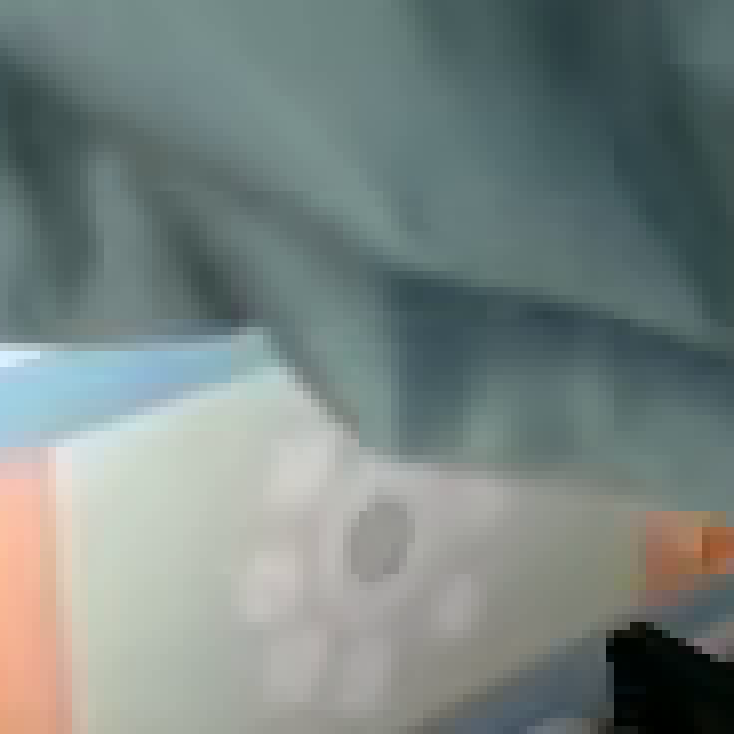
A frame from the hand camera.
Camera-to-surface at (123, 658) range?
1. 248.9 cm
2. 118.3 cm
3. 56.3 cm
4. 26.7 cm
-> 4
Are the camera and the surface at (307, 410) less than 46 cm apart?
1. No
2. Yes
-> 2
What's the depth to the surface at (642, 602)?
1. 35.1 cm
2. 72.3 cm
-> 1
